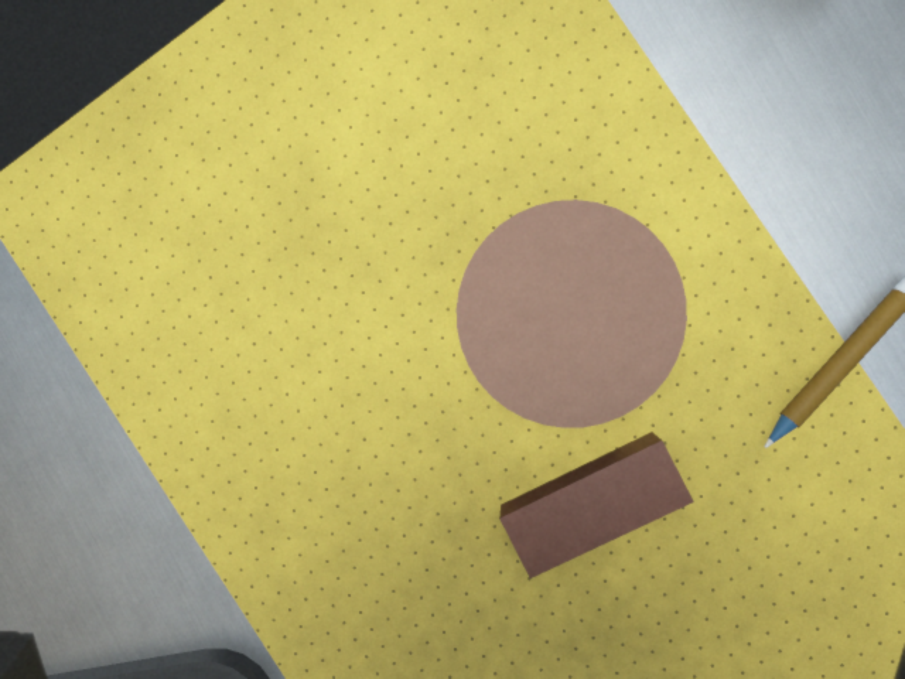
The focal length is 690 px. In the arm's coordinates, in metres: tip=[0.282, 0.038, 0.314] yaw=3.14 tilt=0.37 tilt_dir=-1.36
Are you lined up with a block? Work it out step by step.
Block: pixel (594, 504)
Where the gripper would land: (504, 422)
Offset right in the image: about 0.037 m
Offset up in the image: about -0.030 m
Image right, in the arm's axes = (cos(yaw), sin(yaw)) = (cos(3.14), sin(3.14)) = (-1.000, 0.002)
Image up, in the arm's axes = (-sin(yaw), cos(yaw)) = (-0.002, -1.000)
Move = offset right * image right + offset up * image up = 0.037 * (-1.000, 0.002) + (-0.030) * (-0.002, -1.000) = (-0.037, 0.030) m
Target = tip + move = (0.282, 0.038) + (-0.037, 0.030) = (0.245, 0.068) m
Distance to move = sqrt((-0.037)^2 + 0.030^2) = 0.048 m
Lined up (within 0.02 m)? 0.048 >= 0.02, so no
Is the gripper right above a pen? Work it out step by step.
Pen: pixel (840, 362)
Where the gripper would land: (504, 422)
Offset right in the image: about 0.140 m
Offset up in the image: about 0.026 m
Image right, in the arm's axes = (cos(yaw), sin(yaw)) = (cos(3.14), sin(3.14)) = (-1.000, 0.002)
Image up, in the arm's axes = (-sin(yaw), cos(yaw)) = (-0.002, -1.000)
Move = offset right * image right + offset up * image up = 0.140 * (-1.000, 0.002) + 0.026 * (-0.002, -1.000) = (-0.140, -0.026) m
Target = tip + move = (0.282, 0.038) + (-0.140, -0.026) = (0.142, 0.012) m
Distance to move = sqrt((-0.140)^2 + (-0.026)^2) = 0.142 m
Lined up (within 0.02 m)? 0.142 >= 0.02, so no
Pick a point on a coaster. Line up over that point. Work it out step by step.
Coaster: pixel (571, 313)
Where the gripper would land: (504, 422)
Offset right in the image: about 0.030 m
Offset up in the image: about 0.049 m
Image right, in the arm's axes = (cos(yaw), sin(yaw)) = (cos(3.14), sin(3.14)) = (-1.000, 0.002)
Image up, in the arm's axes = (-sin(yaw), cos(yaw)) = (-0.002, -1.000)
Move = offset right * image right + offset up * image up = 0.030 * (-1.000, 0.002) + 0.049 * (-0.002, -1.000) = (-0.030, -0.049) m
Target = tip + move = (0.282, 0.038) + (-0.030, -0.049) = (0.252, -0.011) m
Distance to move = sqrt((-0.030)^2 + (-0.049)^2) = 0.057 m
Lined up before the move (within 0.02 m)? 0.057 >= 0.02, so no
